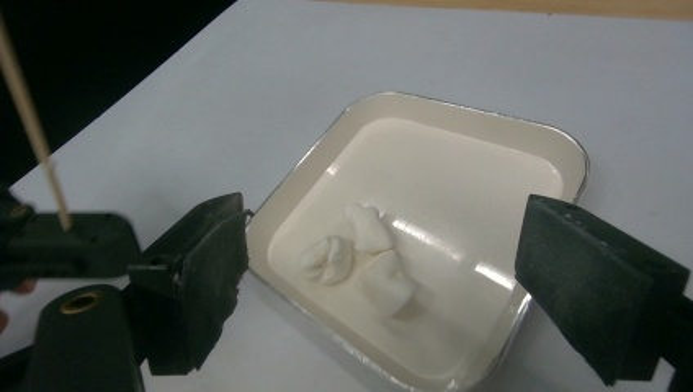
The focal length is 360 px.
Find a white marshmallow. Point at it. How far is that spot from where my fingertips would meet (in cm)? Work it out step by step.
Where the fingertips would meet: at (374, 216), depth ≈ 11.2 cm
White marshmallow: at (371, 236), depth ≈ 18.6 cm
Forward = object depth - fingertip depth = 18.6 - 11.2 = 7.4 cm
Right of the fingertips ≈ 0.5 cm
Down from the fingertips ≈ 1.5 cm
Total distance = sqrt(forward^2 + right^2 + down^2) = sqrt(7.4^2 + 0.5^2 + 1.5^2) = 7.6 cm
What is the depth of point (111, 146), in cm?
36.5
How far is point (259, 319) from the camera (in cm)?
19.6
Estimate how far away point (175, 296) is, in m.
0.062
